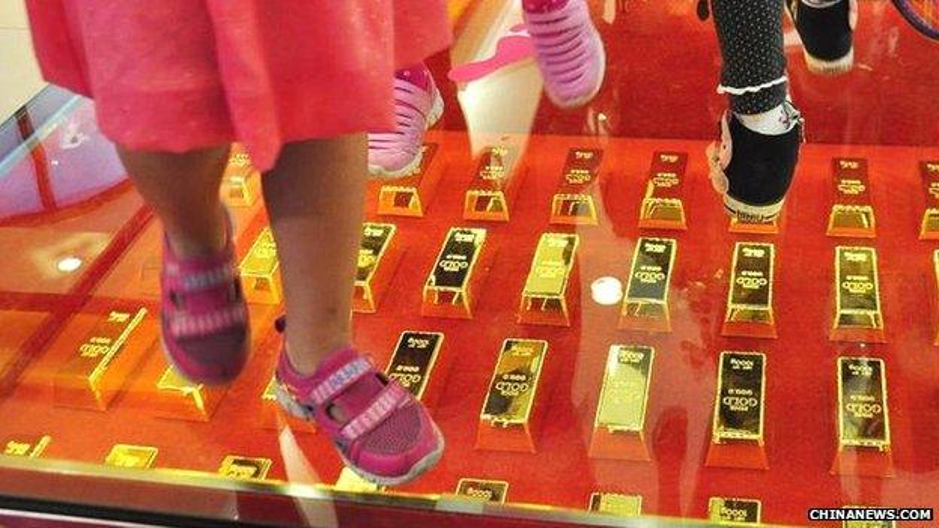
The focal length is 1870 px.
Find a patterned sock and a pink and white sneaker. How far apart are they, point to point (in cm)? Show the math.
Patterned sock: at (769, 121), depth ≈ 179.4 cm
Pink and white sneaker: at (363, 417), depth ≈ 177.4 cm
Offset across the image ≈ 48.1 cm
Depth offset = 179.4 - 177.4 = 2.0 cm
Straight-line distance = √(offset across the image² + depth offset²) = √(48.1² + 2.0²) = 48.1 cm
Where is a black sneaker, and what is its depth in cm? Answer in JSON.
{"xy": [754, 167], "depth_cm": 183.8}
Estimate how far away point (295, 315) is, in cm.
173.6
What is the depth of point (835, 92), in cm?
232.4
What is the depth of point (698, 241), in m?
2.25
